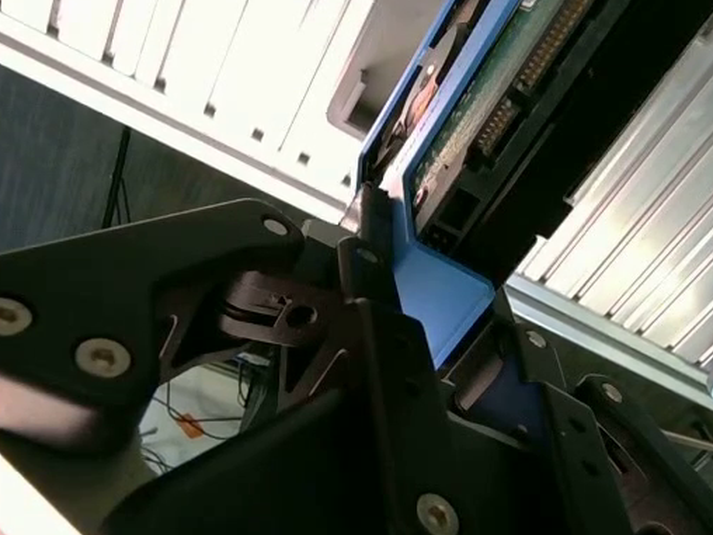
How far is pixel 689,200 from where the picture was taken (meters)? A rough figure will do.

0.45 m

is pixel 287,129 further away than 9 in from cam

yes

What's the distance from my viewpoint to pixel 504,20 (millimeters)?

139 mm

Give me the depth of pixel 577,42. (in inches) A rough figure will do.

4 in

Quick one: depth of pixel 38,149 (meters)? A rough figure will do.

1.25 m

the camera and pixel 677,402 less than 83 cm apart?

no

